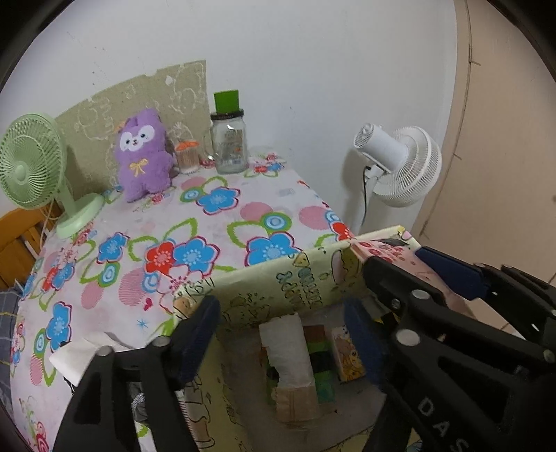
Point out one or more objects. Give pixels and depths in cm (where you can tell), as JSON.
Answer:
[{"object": "yellow cartoon-print box", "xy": [278, 289], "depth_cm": 15.4}, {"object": "white tissue", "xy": [83, 355]}, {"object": "white roll", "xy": [288, 351], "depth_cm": 14.4}, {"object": "purple plush", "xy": [142, 153], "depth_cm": 36.1}, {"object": "green lid", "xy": [226, 102], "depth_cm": 35.3}, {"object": "green desk fan", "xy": [31, 163]}]

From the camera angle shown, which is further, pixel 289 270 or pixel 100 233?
pixel 100 233

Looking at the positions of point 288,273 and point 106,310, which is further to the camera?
point 106,310

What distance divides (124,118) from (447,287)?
0.660 m

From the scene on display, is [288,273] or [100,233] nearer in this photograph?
[288,273]

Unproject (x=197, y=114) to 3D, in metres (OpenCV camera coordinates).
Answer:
(-0.213, -0.330, 0.450)

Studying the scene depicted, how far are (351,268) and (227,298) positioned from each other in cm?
10.2

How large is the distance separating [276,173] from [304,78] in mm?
320

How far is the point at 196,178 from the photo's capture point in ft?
1.469

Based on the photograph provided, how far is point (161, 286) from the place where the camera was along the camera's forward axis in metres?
0.242

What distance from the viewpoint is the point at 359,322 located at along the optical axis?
0.252 ft

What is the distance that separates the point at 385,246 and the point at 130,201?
492 millimetres

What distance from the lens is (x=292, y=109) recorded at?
52.7 centimetres

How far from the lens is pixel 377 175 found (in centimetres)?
59.2

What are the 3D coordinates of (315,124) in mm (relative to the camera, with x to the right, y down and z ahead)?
(109, -363, 582)

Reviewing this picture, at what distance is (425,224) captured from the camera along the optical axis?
103.1 cm

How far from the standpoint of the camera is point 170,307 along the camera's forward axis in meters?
0.222

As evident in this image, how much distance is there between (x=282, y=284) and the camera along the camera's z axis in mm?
152
